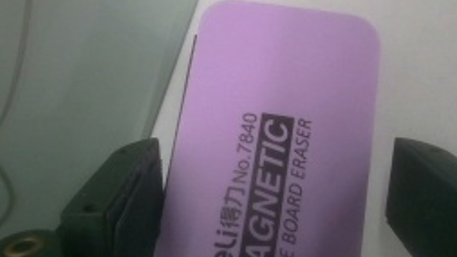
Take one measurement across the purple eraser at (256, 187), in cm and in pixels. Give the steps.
True span ≈ 4.9 cm
Edges: (169, 177), (363, 200)
Apparent span = √((363 − 169)² + (200 − 177)²) = 195 px
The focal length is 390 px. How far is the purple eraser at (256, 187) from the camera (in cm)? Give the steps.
Depth = focal length × true span ÷ apparent span = 390 × 4.9 ÷ 195 = 9.8 cm
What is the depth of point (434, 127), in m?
0.130
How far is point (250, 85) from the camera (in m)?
0.103
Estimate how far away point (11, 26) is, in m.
0.082
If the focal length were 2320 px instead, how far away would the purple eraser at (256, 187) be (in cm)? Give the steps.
Depth = focal length × true span ÷ apparent span = 2320 × 4.9 ÷ 195 = 58.3 cm
